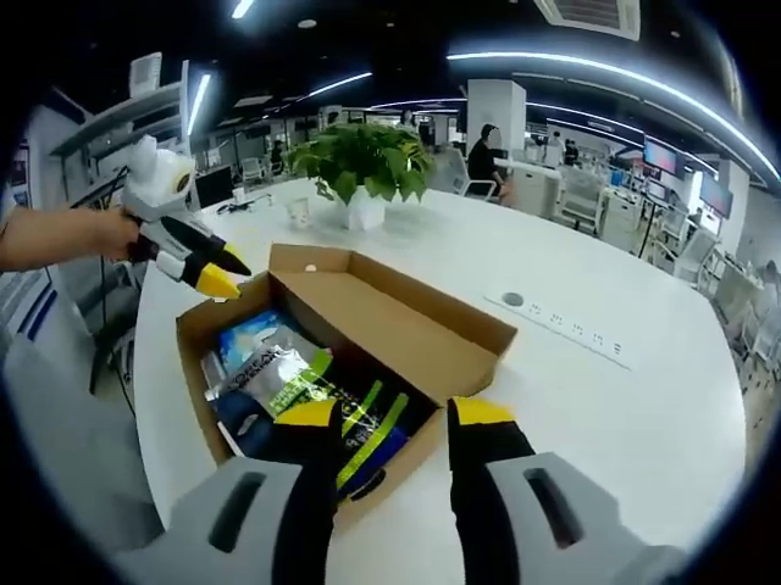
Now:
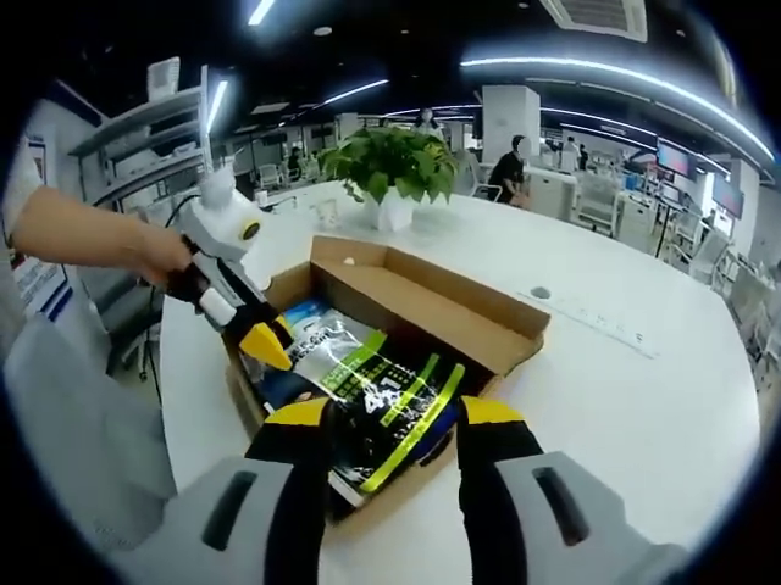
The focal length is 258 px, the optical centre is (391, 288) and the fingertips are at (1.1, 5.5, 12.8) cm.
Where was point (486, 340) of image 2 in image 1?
[446, 356]
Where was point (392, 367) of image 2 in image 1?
[335, 392]
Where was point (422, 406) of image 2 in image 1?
[362, 436]
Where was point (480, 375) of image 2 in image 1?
[424, 407]
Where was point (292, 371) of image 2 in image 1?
[242, 390]
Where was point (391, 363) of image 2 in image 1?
[334, 388]
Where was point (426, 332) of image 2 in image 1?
[371, 356]
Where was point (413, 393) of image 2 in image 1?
[354, 421]
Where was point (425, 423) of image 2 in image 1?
[362, 455]
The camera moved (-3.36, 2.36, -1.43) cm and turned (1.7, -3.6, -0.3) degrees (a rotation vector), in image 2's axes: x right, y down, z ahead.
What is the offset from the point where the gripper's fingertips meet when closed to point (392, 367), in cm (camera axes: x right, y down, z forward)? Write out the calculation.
Same point in image 1: (335, 392)
Lens distortion: too large to triangulate
Depth ≈ 20.4 cm
Right of the camera ≈ 0.1 cm
Down from the camera ≈ 6.5 cm
Offset = (right, down, depth) - fingertips = (0.1, 6.5, 20.4) - (1.1, 5.5, 12.8) = (-1.0, 1.0, 7.6) cm
Between the fingers? no
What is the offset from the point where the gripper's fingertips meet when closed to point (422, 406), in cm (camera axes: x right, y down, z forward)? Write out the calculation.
Same point in image 1: (362, 436)
Lens distortion: too large to triangulate
Depth ≈ 17.0 cm
Right of the camera ≈ 2.3 cm
Down from the camera ≈ 8.5 cm
Offset = (right, down, depth) - fingertips = (2.3, 8.5, 17.0) - (1.1, 5.5, 12.8) = (1.2, 3.0, 4.2) cm
Between the fingers? no
